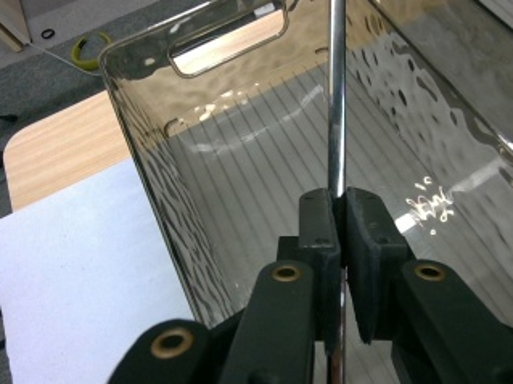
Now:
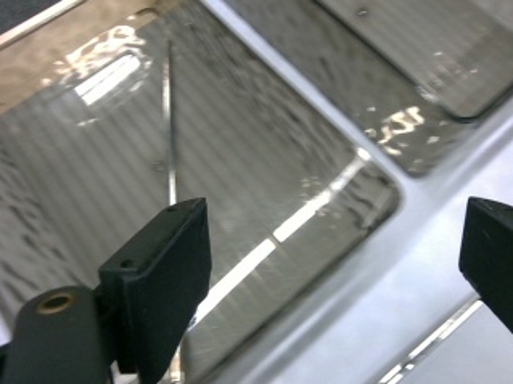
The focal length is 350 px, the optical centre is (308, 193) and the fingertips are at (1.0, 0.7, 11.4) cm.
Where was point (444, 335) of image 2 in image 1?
out of view
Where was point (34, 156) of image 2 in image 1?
[203, 178]
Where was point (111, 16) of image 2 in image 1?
[294, 52]
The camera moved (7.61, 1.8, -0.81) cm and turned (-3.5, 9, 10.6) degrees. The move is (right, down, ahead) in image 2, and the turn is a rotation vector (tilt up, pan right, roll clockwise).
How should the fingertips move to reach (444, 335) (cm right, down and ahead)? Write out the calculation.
In image 1: out of view, so can't triangulate
Depth by eye ≈ 20.1 cm
Right of the camera ≈ 7.9 cm
Down from the camera ≈ 8.3 cm
From the fingertips = (right, down, depth) - fingertips = (7.9, 8.3, 20.1) - (1.0, 0.7, 11.4) = (6.9, 7.6, 8.7) cm
Between the fingers? no
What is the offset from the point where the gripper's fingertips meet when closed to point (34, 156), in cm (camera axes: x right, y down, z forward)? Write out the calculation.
In image 1: (203, 178)
Lens distortion: small
Without the rotation = (203, 178) rotated by (3.5, -9, -10.6) degrees = (136, 181)
Parallax in x = 136 - 34 = 102 px
Pixels from centre = 136 - 308 = -172 px
Depth = (focal length * move right - pixels from centre * move ahead) / parallax = (350 * 7.61 - (-172) * (-0.81)) / 102 = (2663.5 - 139.32) / 102 = 2524.18 / 102 = 24.7 cm
Right of the camera ≈ -19.6 cm
Down from the camera ≈ -2.6 cm
From the fingertips = (right, down, depth) - fingertips = (-19.6, -2.6, 24.7) - (1.0, 0.7, 11.4) = (-20.6, -3.3, 13.3) cm
Between the fingers? no
